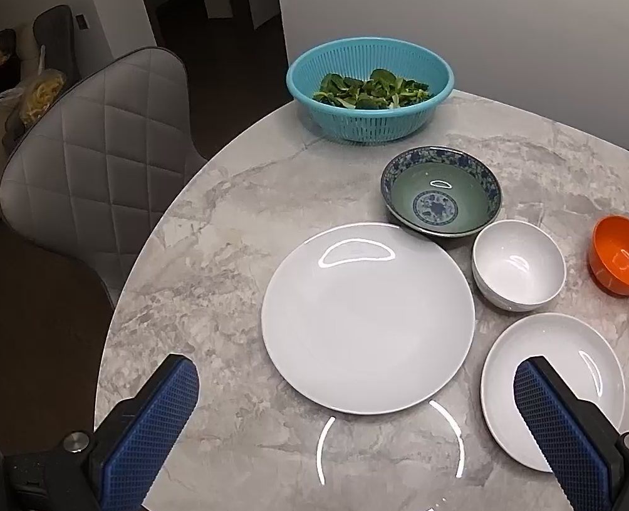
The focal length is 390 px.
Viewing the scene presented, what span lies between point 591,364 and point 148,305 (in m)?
0.56

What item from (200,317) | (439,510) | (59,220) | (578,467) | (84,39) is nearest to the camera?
(578,467)

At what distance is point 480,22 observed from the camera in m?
0.88

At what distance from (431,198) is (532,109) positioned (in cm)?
77.3

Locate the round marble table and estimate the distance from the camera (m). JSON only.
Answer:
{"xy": [217, 225], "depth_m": 0.550}

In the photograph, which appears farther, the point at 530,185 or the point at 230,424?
the point at 530,185

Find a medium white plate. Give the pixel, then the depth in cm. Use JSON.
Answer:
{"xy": [587, 362], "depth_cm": 35.5}

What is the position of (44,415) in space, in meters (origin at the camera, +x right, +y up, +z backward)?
(-1.100, -0.632, -1.174)

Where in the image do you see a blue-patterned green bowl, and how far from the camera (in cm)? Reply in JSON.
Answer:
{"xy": [441, 200], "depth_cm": 52.2}

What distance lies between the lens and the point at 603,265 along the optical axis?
383 millimetres

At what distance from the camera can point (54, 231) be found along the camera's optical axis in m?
0.60

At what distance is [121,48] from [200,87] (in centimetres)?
69.3

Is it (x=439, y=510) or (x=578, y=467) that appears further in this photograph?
(x=439, y=510)

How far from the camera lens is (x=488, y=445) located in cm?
32.6

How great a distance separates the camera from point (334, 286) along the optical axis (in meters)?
0.47

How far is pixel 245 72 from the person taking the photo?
2.35 meters

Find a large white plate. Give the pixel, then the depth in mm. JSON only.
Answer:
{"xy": [368, 315], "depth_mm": 435}

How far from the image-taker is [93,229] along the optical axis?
680mm

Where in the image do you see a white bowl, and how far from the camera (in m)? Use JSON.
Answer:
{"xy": [518, 265], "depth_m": 0.449}

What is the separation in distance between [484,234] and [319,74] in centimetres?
42.6

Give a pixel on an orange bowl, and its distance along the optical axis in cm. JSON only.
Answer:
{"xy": [624, 254], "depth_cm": 41.8}

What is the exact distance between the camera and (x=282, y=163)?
2.023 ft

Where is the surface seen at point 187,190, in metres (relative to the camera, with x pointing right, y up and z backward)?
(-0.209, 0.106, -0.604)
